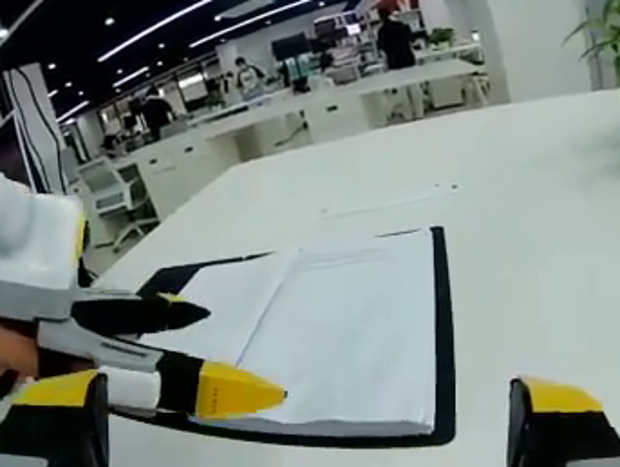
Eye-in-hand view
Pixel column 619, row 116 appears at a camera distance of 0.647 m.
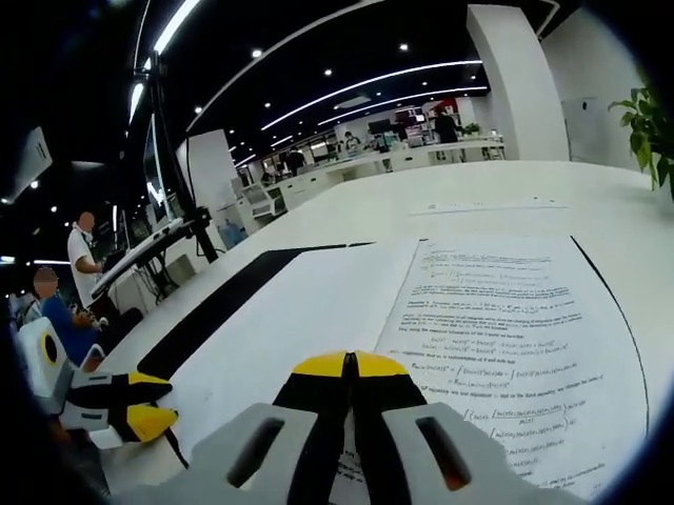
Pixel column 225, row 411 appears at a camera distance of 0.109 m.
